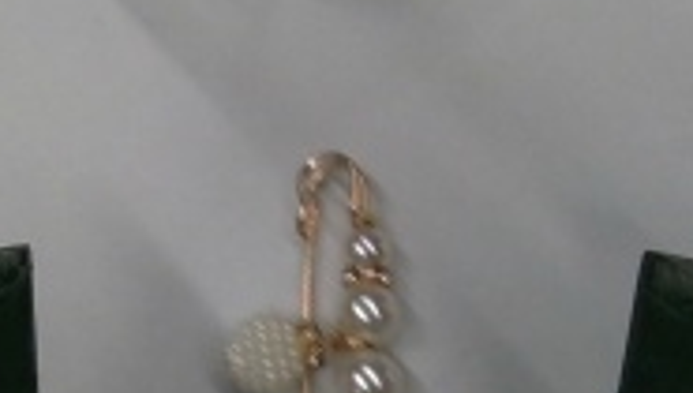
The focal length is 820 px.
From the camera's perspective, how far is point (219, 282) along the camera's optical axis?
0.422 feet

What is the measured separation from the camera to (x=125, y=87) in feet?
0.47

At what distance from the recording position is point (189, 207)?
134 mm

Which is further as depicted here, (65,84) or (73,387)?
(65,84)

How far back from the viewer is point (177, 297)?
0.419ft

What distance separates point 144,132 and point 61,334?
0.123 feet

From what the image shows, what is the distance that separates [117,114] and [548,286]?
0.253ft

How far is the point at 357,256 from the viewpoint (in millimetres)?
128

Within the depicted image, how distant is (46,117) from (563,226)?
0.292 feet

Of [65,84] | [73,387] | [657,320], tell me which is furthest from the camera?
[65,84]

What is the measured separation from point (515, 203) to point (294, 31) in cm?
4.9

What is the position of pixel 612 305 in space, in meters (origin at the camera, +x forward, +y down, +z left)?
(0.129, 0.017, -0.040)

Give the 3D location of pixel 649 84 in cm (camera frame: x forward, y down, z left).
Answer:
(14.3, -1.8, -5.0)

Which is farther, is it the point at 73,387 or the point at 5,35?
the point at 5,35

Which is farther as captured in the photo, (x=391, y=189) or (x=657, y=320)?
(x=391, y=189)

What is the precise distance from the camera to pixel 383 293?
12.6cm

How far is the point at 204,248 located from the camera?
0.430 feet

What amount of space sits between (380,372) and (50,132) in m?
0.07

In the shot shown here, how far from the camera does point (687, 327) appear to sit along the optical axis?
87 mm

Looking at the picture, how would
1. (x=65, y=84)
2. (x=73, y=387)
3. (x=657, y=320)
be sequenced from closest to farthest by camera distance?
(x=657, y=320)
(x=73, y=387)
(x=65, y=84)

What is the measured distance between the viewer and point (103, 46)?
0.14 m

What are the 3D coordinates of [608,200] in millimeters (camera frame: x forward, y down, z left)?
(135, 1, -41)

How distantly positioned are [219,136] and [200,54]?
0.02m
